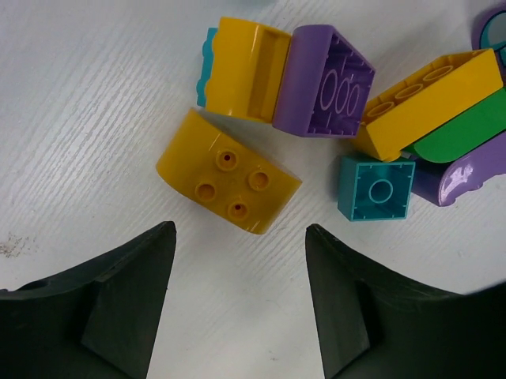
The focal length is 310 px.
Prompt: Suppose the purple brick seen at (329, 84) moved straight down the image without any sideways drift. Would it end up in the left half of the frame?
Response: No

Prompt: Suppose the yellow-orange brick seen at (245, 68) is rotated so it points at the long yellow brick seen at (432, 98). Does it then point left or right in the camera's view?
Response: Right

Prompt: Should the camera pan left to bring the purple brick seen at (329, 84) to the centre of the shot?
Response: No

